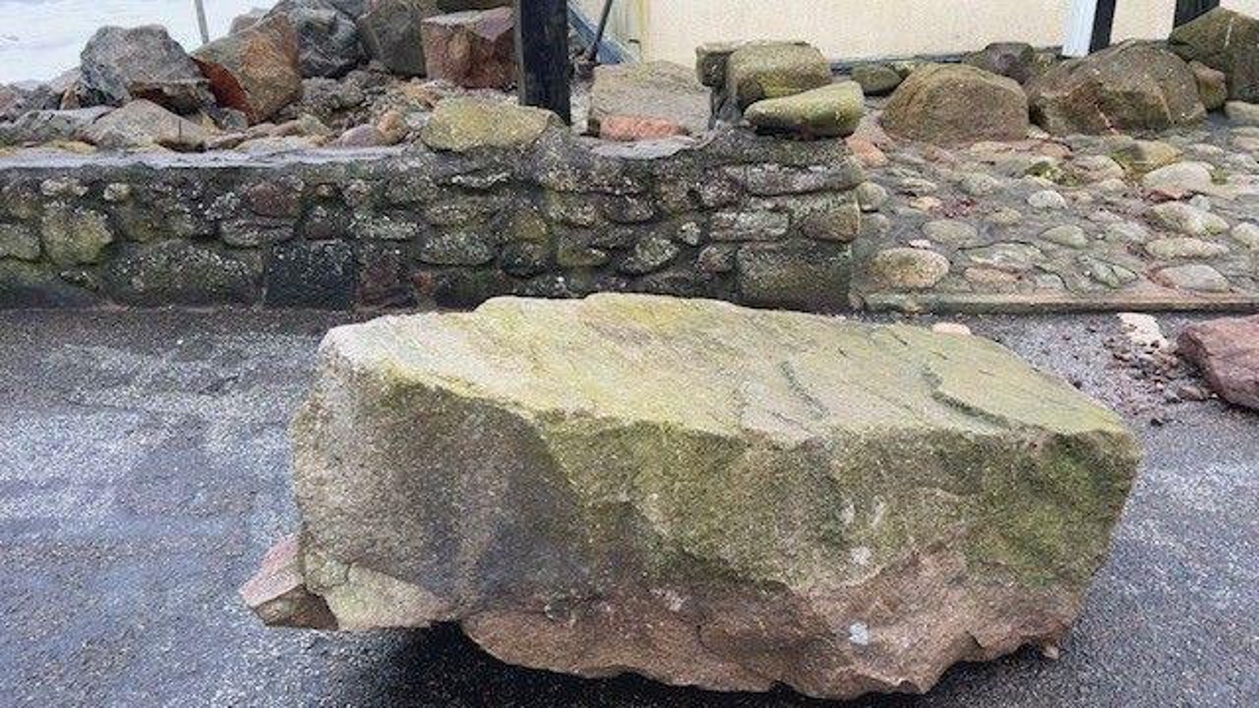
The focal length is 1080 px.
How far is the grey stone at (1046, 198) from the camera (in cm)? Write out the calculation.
Opposite edges: (1026, 200), (1066, 200)
Real span ≈ 19.3 cm
Span in pixels = 1066 - 1026 = 40 px
Depth = focal length × real span / span in pixels = 1080 × 19.3 / 40 = 521.1 cm
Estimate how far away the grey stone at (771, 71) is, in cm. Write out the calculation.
Opposite edges: (726, 90), (827, 59)
Real span ≈ 39.2 cm
Span in pixels = √((827 - 726)² + (90 - 59)²) = 106 px
Depth = focal length × real span / span in pixels = 1080 × 39.2 / 106 = 399.4 cm
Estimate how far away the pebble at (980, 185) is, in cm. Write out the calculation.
Opposite edges: (959, 184), (1000, 184)
Real span ≈ 20.6 cm
Span in pixels = 1000 - 959 = 41 px
Depth = focal length × real span / span in pixels = 1080 × 20.6 / 41 = 542.6 cm
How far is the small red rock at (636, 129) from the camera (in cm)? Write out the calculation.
Opposite edges: (598, 129), (685, 129)
Real span ≈ 35.9 cm
Span in pixels = 685 - 598 = 87 px
Depth = focal length × real span / span in pixels = 1080 × 35.9 / 87 = 445.7 cm
